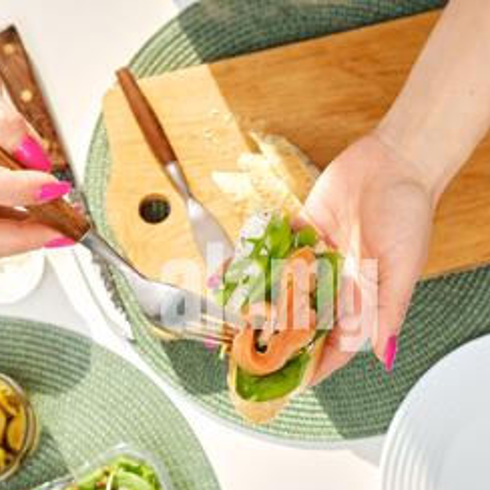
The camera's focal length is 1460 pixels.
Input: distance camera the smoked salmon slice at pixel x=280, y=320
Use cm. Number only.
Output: 91.8
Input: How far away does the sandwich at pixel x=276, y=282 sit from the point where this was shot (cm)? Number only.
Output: 92.0
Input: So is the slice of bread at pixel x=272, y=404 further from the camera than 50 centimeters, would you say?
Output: Yes
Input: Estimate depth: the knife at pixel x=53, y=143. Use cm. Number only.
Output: 103.2
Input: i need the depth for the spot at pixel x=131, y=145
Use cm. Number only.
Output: 103.2
